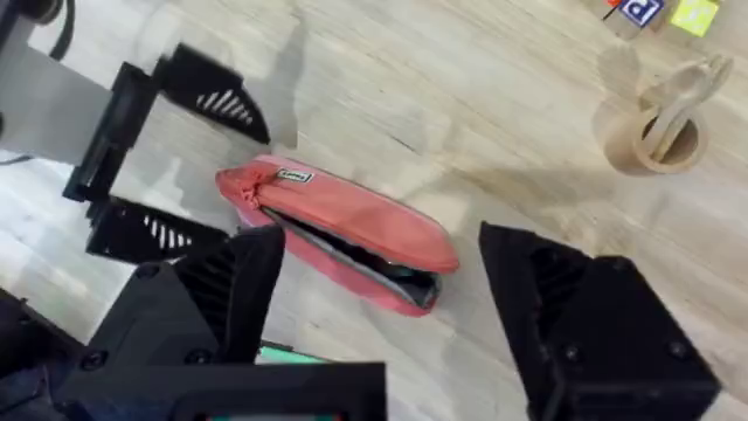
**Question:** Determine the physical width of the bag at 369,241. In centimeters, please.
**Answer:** 9.0cm

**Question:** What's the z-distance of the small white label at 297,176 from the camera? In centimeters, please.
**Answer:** 40.3cm

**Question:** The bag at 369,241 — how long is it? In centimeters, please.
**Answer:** 22.3cm

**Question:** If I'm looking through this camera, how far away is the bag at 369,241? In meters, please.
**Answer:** 0.353m

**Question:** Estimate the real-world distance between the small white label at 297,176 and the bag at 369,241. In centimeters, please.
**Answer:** 10.3cm

